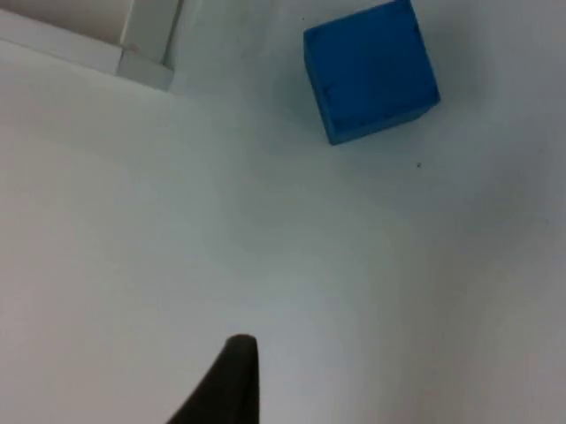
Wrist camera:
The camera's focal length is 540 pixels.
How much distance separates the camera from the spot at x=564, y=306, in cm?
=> ~28.5 cm
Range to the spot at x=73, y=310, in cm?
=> ~29.6 cm
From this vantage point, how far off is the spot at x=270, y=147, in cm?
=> ~29.0 cm
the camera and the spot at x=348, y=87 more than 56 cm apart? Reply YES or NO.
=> NO
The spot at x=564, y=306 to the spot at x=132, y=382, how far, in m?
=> ~0.234 m
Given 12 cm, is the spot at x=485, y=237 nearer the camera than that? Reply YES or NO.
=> NO
